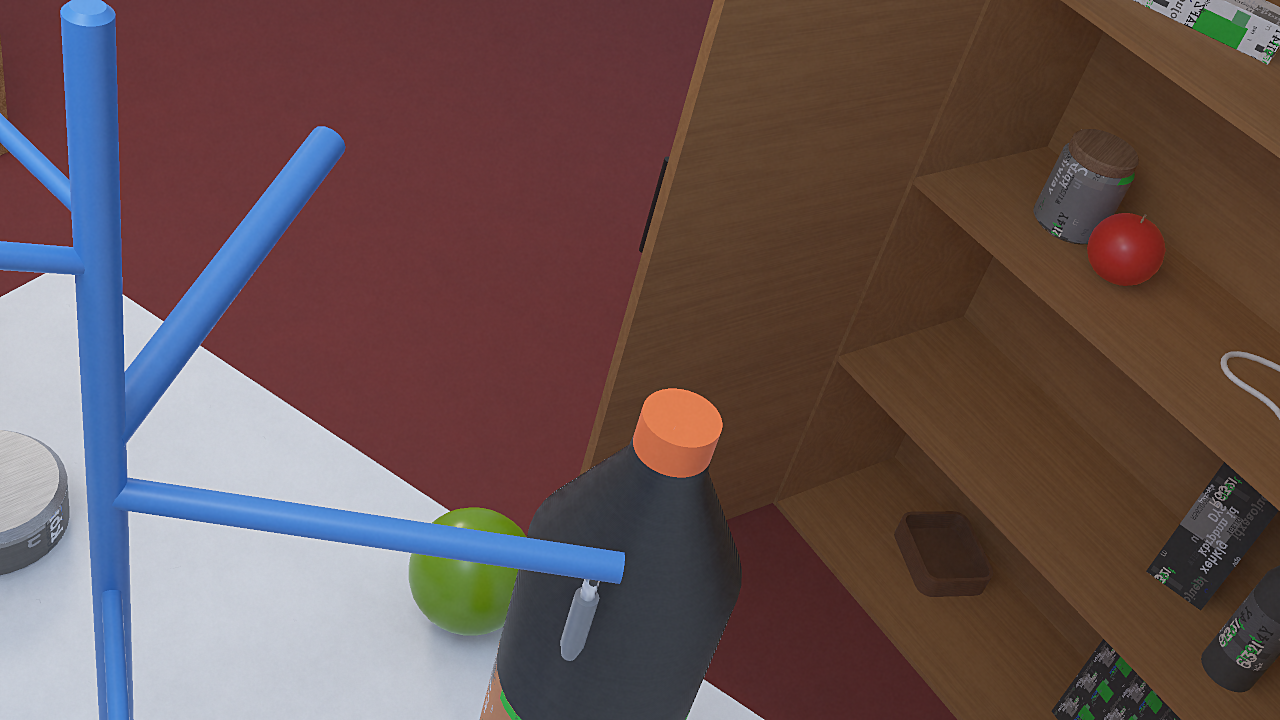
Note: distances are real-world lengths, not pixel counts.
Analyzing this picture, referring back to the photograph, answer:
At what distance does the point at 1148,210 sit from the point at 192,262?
1331 millimetres

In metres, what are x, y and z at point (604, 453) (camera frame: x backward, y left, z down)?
(-1.651, 0.041, 0.109)

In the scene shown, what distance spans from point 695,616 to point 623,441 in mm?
1119

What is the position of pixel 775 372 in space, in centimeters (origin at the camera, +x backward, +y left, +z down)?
(-174.5, -16.7, 1.5)

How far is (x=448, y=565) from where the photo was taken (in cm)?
75.8

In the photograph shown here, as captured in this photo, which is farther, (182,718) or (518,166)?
(518,166)

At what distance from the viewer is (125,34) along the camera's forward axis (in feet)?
8.163

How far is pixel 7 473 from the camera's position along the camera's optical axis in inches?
30.34

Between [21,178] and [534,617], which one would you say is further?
[21,178]

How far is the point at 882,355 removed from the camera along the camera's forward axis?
181.9 cm

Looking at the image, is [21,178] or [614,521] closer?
[614,521]

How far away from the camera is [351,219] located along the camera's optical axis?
2.247 m

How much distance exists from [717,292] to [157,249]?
0.968 meters

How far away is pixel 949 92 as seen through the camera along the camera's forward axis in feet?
5.064

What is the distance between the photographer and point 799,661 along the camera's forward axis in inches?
70.56

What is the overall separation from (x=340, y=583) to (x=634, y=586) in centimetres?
33.3

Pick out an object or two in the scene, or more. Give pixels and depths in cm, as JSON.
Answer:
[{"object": "bottle", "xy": [656, 594], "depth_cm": 52.8}]

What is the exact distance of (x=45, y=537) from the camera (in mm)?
765
